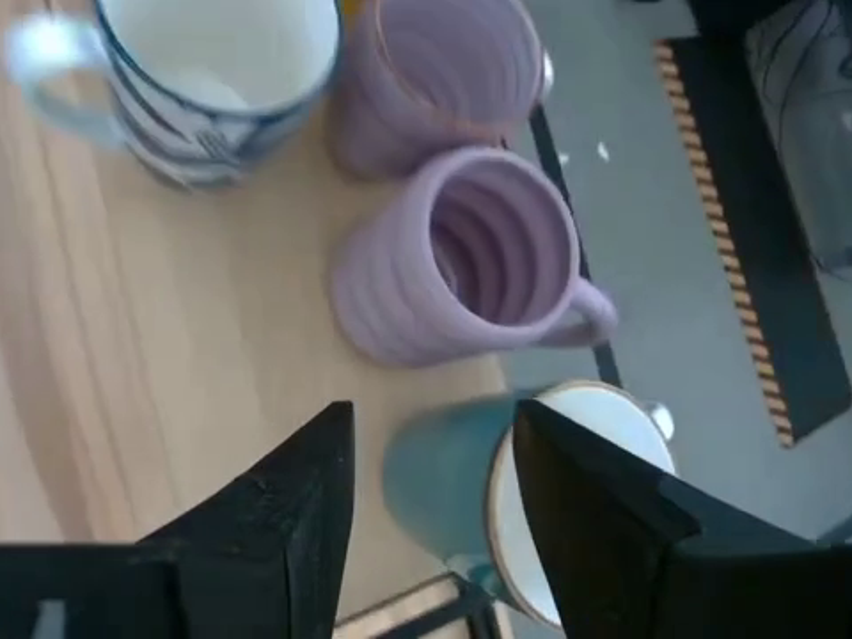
If the arm must grab whichever item is horizontally nearer the right edge of the image, which does it take, the handle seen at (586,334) or the pale teal mug seen at (451,490)?
=> the handle
Splitting the image down the middle and listing items per half, on which half's list, left or right, does the handle not appear?
=> left
Would a gripper entering from the left border of the photo reach the patterned white-blue mug seen at (215,64) sooner than one entering from the right border?
=> yes
Compared with the patterned white-blue mug seen at (215,64), does the pale teal mug seen at (451,490) have more room between it and the photo's bottom edge?
=> no
To tow the patterned white-blue mug seen at (215,64) closer to the centre of the photo, which side of it should the rope be tied to, left or right?
=> right
Suppose the gripper picks items starting from the bottom of the frame and working up. Which of the patterned white-blue mug seen at (215,64) or the pale purple mug seen at (451,251) does it pick first?
=> the pale purple mug
